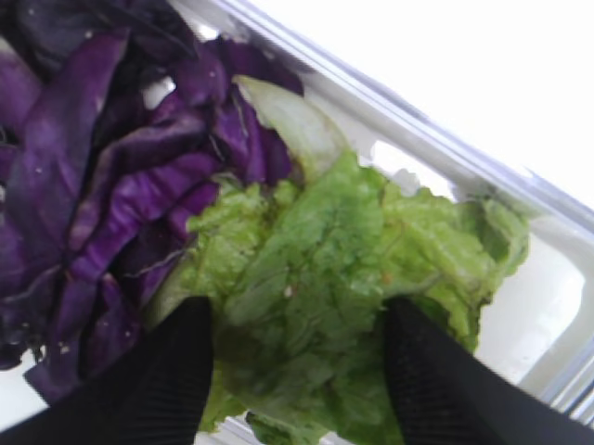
[request] In gripper-forward terms, how far away is the purple cabbage @ (103, 185) from the tips? Give it in inches.
[reply] 0.7
[request] sideways move needed to align with the purple cabbage @ (103, 185)? Give it in inches. Positive means left.
[reply] 2.1
[request] Looking at this wrist-camera photo, should the end effector go up or down to be pointed right at the purple cabbage @ (103, 185)?
[reply] up
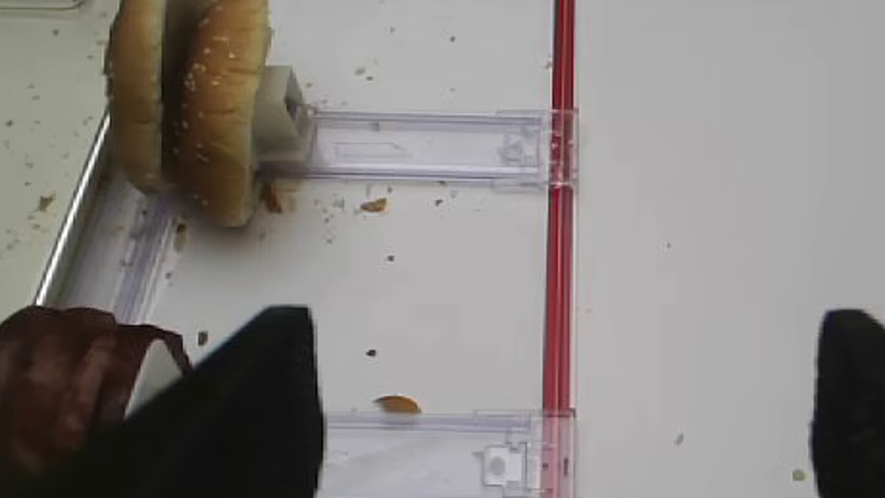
[request] In gripper-forward terms, how far away is the meat patties @ (54, 391) from the tips? Give it in inches.
[reply] 5.0
[request] sideways move needed to align with the meat patties @ (54, 391)? Give it in inches. Use signs: + is left.
[reply] 5.8
[request] Looking at this wrist-camera photo, should the end effector go up or down to be pointed right at the meat patties @ (54, 391)?
[reply] down
